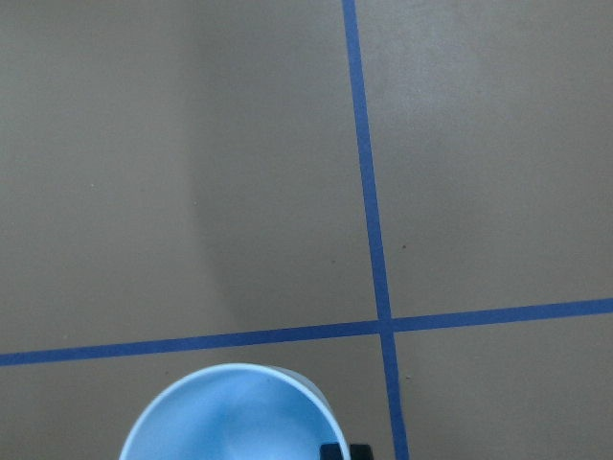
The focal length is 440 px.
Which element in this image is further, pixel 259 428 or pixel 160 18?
pixel 160 18

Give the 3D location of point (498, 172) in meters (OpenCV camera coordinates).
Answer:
(0.142, -0.042, 0.327)

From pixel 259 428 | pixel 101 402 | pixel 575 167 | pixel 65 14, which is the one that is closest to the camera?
pixel 259 428

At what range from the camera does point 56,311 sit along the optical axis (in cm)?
37.2

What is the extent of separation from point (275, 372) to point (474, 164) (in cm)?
22.0

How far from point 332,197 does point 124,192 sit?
177 mm

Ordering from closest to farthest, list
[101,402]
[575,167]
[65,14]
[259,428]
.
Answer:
1. [259,428]
2. [575,167]
3. [101,402]
4. [65,14]

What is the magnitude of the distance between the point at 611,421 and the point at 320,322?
0.693 feet

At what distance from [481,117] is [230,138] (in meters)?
0.196

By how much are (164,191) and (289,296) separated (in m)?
0.136

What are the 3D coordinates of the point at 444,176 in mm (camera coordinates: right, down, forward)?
(104, -39, 333)

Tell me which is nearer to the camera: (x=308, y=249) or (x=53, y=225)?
(x=308, y=249)

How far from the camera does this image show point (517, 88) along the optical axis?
33.0cm

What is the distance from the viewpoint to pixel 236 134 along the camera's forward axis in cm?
36.1

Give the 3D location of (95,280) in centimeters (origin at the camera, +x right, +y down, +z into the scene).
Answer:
(-17.7, 4.3, 36.9)

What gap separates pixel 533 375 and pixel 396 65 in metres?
0.251

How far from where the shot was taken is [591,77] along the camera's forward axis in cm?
32.3

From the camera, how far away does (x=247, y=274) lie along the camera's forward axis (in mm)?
350

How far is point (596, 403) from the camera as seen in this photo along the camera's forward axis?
30.4 cm

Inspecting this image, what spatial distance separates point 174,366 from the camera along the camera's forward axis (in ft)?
1.157

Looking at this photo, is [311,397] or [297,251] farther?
[297,251]

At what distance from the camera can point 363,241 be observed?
33.8cm

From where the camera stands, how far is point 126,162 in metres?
0.374
